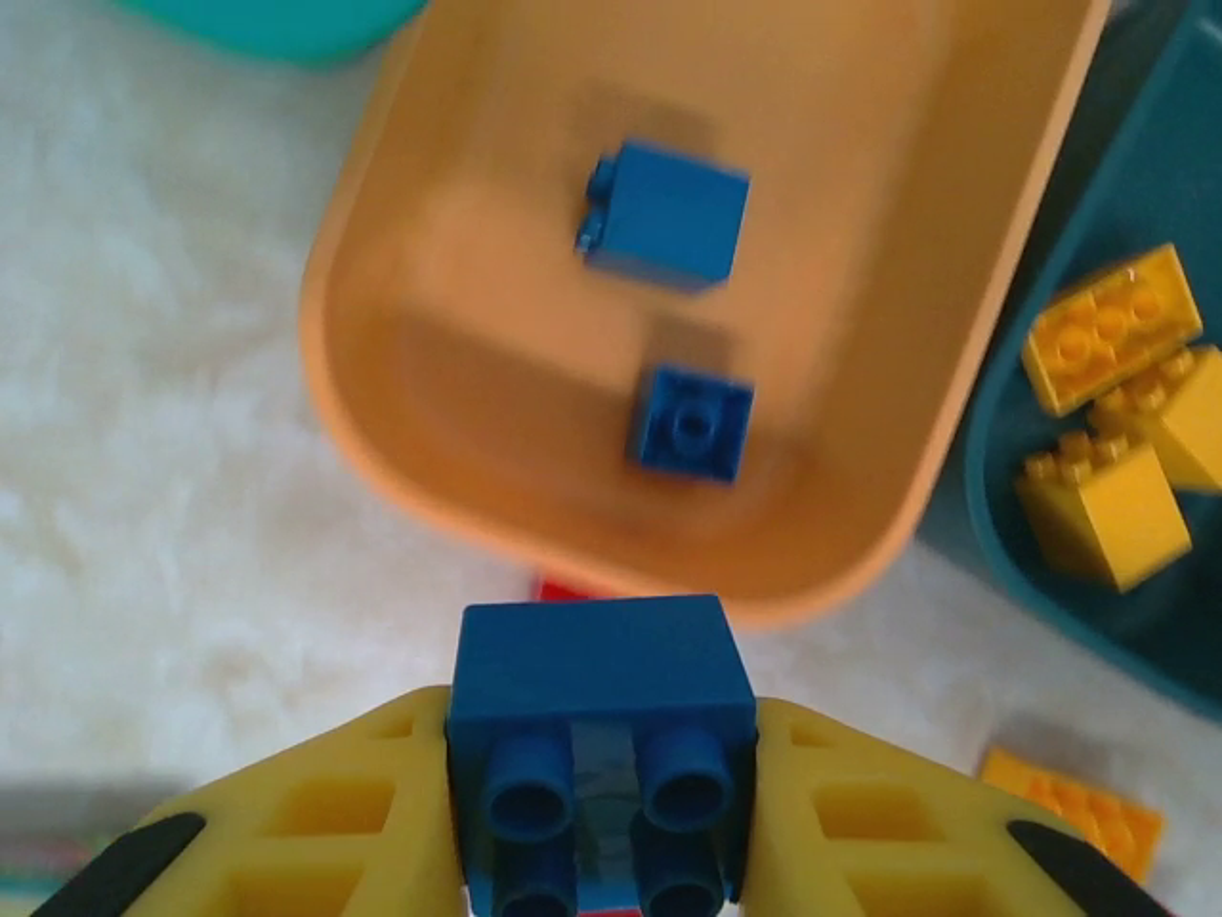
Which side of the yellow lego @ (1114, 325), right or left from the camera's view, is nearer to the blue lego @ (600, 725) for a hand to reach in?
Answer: left
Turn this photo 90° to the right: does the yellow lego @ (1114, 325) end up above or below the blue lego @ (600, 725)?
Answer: below
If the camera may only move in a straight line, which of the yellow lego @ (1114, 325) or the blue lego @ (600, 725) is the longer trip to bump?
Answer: the yellow lego
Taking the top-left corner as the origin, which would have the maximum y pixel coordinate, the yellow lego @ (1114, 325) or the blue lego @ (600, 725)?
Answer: the blue lego
